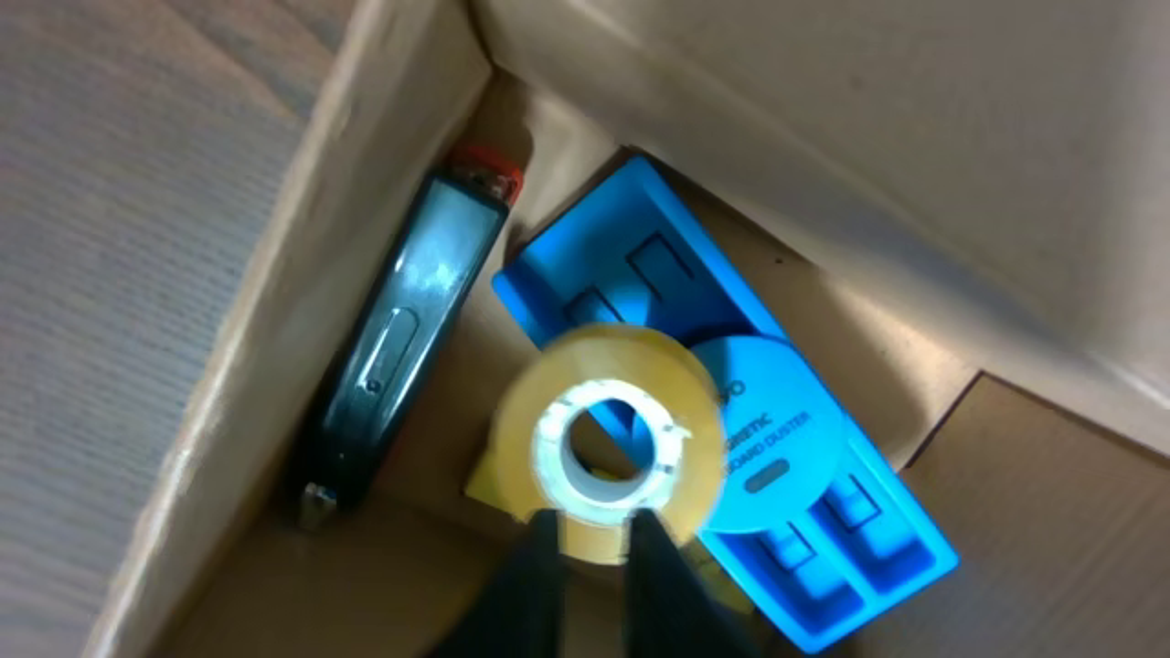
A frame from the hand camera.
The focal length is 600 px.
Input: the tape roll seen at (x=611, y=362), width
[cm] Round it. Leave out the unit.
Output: 5
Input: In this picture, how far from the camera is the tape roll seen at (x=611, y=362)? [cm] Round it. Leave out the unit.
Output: 13
